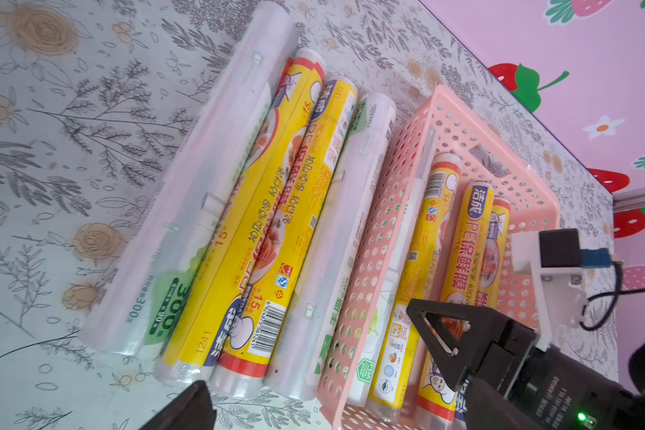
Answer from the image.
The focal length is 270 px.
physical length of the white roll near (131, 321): 29 centimeters
